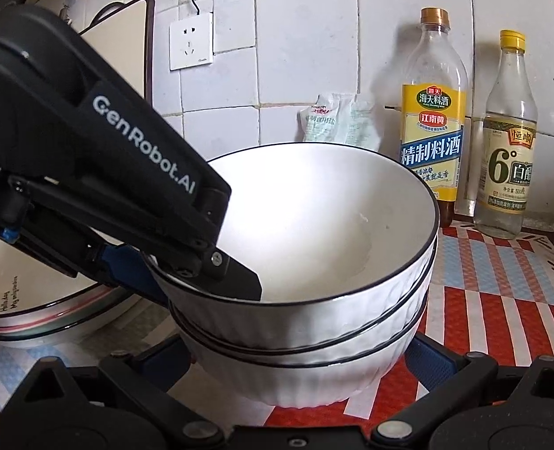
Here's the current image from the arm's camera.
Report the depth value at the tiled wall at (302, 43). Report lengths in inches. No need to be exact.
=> approximately 16 in
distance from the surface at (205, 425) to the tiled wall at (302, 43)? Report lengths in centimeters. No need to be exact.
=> approximately 46 cm
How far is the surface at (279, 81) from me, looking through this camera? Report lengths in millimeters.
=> approximately 444 mm
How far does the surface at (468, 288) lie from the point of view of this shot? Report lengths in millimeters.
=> approximately 230 mm
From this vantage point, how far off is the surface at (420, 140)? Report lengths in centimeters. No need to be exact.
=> approximately 33 cm
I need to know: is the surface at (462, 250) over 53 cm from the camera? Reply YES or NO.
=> NO
